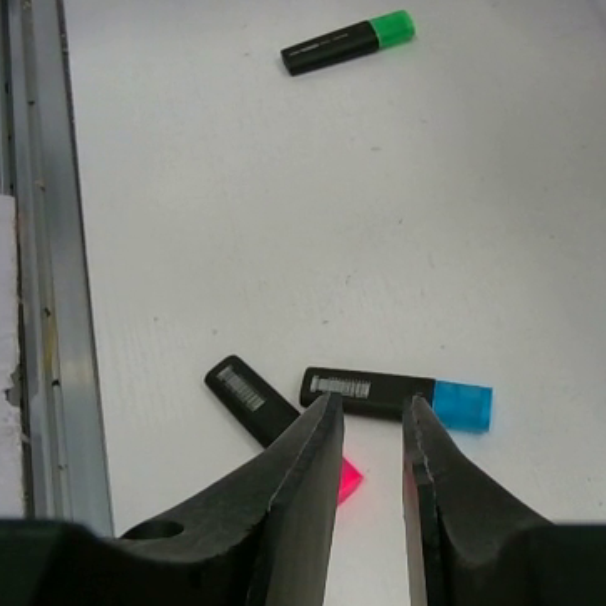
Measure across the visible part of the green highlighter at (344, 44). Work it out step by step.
Real size ≈ 10.8 cm
Edge pixels: (282, 64), (413, 23)
Apparent size = sqrt((413 - 282)^2 + (64 - 23)^2) = 137 px
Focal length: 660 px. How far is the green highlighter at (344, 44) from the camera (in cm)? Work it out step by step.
Depth = focal length * real size / apparent size = 660 * 10.8 / 137 = 52.0 cm
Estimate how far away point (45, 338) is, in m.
0.400
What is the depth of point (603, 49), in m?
0.520
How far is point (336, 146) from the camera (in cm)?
46.4
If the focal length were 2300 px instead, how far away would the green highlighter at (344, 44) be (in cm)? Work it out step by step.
Depth = focal length * real size / apparent size = 2300 * 10.8 / 137 = 181.3 cm
